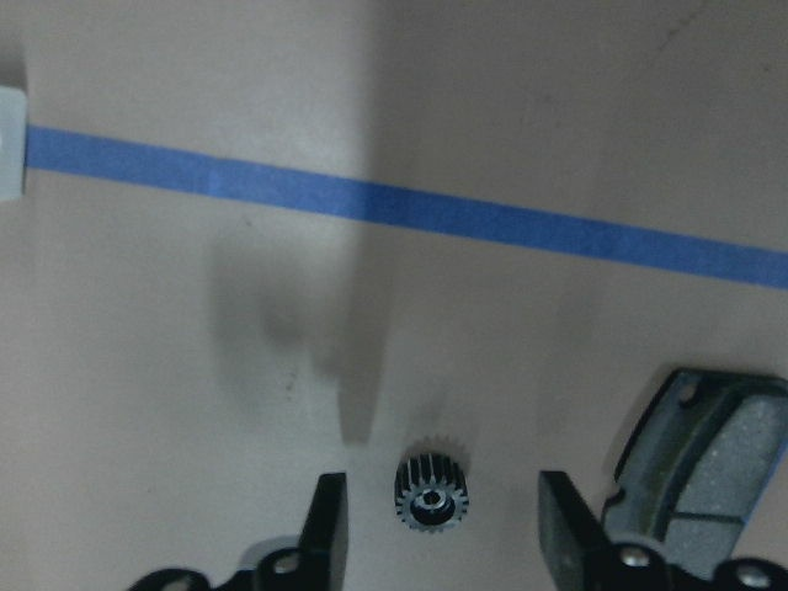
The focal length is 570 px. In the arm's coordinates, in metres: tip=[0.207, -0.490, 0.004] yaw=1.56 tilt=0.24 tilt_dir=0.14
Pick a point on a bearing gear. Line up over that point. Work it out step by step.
Bearing gear: pixel (431, 489)
Spot straight below the gripper: (439, 489)
Error right in the picture: about -0.002 m
Error up in the picture: about 0.000 m
Picture right, in the arm's axes = (cos(yaw), sin(yaw)) = (cos(1.56), sin(1.56)) = (0.011, 1.000)
Picture up, in the arm's axes = (-sin(yaw), cos(yaw)) = (-1.000, 0.011)
Move = error right * picture right + error up * picture up = -0.002 * (0.011, 1.000) + 0.000 * (-1.000, 0.011) = (0.000, -0.002) m
Target = tip + move = (0.207, -0.490) + (0.000, -0.002) = (0.207, -0.492) m
Distance to move = sqrt(0.000^2 + (-0.002)^2) = 0.002 m
Lined up before moving (within 0.02 m)? 0.002 < 0.02, so yes
